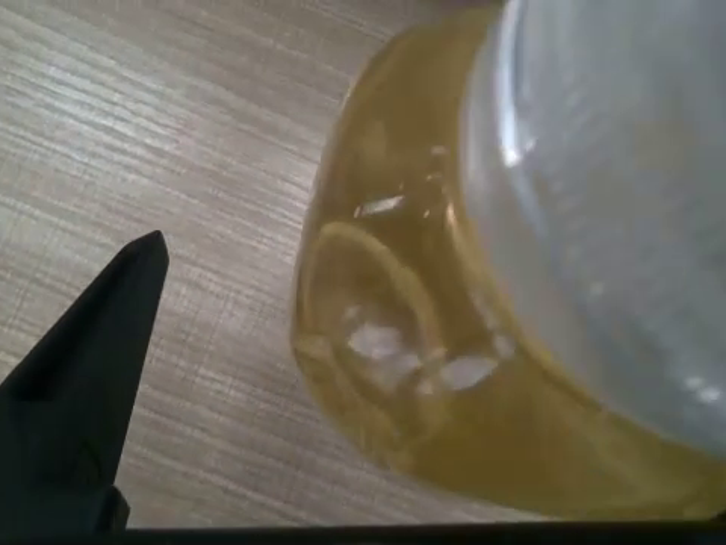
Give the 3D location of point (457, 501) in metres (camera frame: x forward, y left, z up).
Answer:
(0.179, -0.033, -0.081)

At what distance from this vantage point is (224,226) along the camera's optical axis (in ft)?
0.601

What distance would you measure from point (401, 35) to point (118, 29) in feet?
0.375

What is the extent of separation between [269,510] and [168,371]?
0.061 meters

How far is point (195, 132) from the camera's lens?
0.613 feet

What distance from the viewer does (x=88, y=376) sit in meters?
0.079

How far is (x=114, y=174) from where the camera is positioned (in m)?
0.180

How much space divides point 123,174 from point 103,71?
0.043 metres

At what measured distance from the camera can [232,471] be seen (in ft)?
0.564

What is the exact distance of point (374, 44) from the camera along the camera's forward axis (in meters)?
0.203

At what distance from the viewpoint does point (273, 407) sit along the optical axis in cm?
17.7

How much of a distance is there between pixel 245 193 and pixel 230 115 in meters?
0.032

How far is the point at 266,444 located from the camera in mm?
175

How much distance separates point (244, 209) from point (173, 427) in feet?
0.274

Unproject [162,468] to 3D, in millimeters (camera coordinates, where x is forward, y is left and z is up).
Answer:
(168, 71, -69)

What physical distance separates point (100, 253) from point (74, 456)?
119mm

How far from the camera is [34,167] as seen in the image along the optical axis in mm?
175

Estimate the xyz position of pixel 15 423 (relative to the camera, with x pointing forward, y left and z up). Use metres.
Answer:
(0.068, 0.051, -0.022)
